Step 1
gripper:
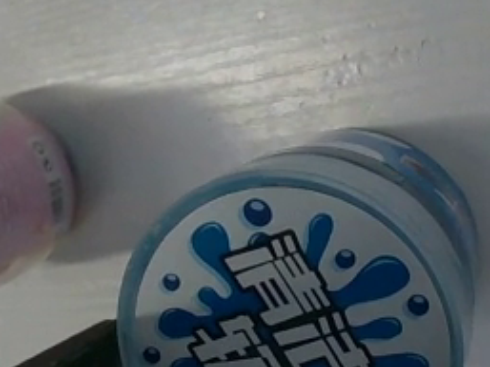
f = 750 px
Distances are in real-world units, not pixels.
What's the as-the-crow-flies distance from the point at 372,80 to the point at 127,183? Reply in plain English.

approx 2.9 in

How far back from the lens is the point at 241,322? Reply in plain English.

Roughly 5.1 in.

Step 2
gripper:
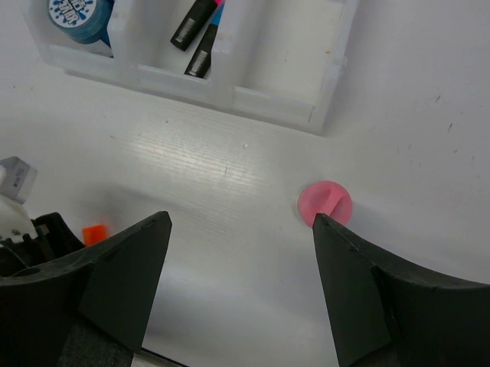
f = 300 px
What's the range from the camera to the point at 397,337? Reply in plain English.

Maybe 2.5 in.

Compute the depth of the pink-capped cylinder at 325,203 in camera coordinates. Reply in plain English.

About 8.9 in.

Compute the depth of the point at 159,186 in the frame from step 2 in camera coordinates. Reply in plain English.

It's roughly 15.0 in from the lens.

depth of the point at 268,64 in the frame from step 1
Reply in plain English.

It's 7.6 in away.

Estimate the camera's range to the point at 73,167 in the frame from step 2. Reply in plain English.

15.6 in, roughly.

